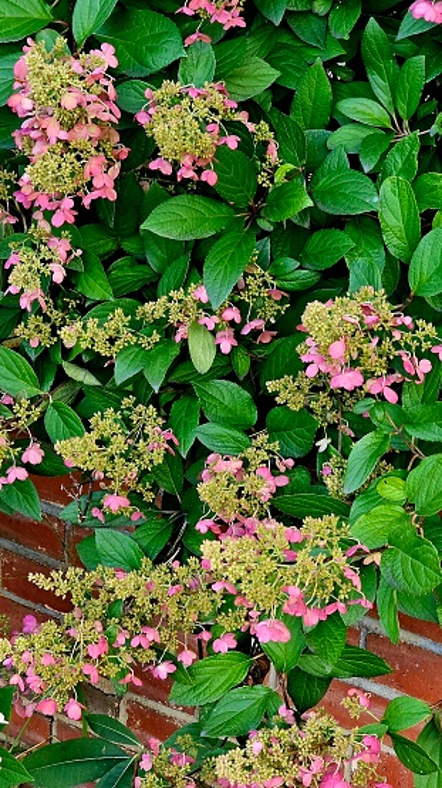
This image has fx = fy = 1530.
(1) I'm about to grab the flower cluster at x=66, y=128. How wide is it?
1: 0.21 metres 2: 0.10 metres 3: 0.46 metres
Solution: 2
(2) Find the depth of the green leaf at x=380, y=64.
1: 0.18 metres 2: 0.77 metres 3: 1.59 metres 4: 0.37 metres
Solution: 3
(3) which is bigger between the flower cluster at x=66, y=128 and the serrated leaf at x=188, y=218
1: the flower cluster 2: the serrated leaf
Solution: 1
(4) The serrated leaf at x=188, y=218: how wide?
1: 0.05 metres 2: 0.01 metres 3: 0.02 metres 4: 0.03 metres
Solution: 1
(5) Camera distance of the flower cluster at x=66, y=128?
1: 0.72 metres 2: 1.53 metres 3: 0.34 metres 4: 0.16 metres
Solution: 2
